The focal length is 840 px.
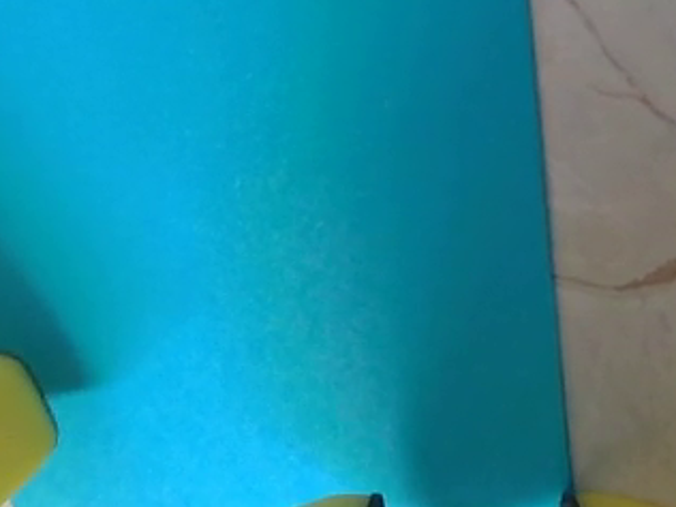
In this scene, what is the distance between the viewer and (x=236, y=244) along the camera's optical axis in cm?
9.9

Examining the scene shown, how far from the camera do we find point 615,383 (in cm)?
7.9

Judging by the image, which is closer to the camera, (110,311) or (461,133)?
(461,133)

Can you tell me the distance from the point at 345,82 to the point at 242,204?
0.072 ft

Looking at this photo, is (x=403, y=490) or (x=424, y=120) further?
(x=403, y=490)

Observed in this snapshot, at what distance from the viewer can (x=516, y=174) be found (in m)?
0.074

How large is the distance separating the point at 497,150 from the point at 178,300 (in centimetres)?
5.1

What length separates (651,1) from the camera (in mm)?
59

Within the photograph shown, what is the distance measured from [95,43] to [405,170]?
0.133ft

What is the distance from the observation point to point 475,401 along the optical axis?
0.089 metres

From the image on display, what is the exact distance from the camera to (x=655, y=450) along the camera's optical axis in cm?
7.9

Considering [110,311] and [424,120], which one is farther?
[110,311]

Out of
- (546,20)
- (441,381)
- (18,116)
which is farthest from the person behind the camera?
(18,116)

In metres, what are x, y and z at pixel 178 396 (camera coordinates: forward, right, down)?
(0.119, -0.021, 0.019)

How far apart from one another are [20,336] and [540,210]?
0.090 meters

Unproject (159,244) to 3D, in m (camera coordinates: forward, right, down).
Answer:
(0.107, -0.021, -0.001)

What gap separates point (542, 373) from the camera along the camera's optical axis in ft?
0.273

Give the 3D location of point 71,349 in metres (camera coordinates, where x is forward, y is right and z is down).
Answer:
(0.130, -0.038, 0.014)

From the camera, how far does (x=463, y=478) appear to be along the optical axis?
0.314ft

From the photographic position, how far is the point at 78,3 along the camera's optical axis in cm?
9.7

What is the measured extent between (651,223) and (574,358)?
0.74 inches

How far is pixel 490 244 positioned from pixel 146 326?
5.5cm

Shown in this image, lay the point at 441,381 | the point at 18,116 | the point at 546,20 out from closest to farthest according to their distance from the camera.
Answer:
the point at 546,20
the point at 441,381
the point at 18,116
